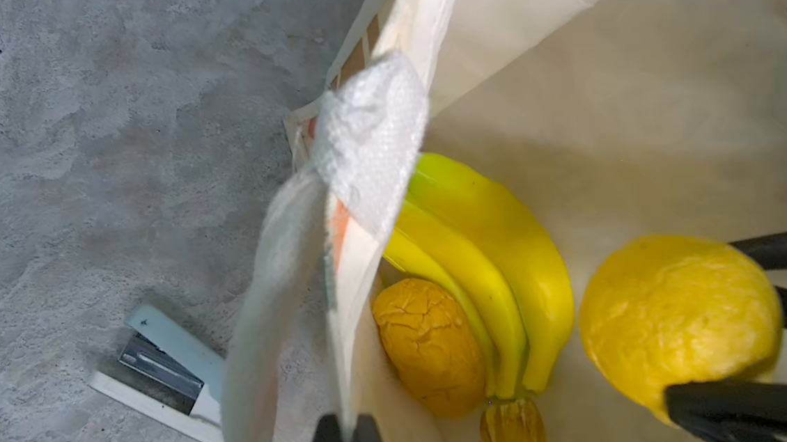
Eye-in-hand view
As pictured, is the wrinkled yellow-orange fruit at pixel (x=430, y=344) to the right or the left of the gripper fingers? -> right
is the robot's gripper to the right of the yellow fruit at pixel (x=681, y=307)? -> No.
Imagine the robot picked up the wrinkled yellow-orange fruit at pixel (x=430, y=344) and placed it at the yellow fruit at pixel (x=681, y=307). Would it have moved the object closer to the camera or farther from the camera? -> closer
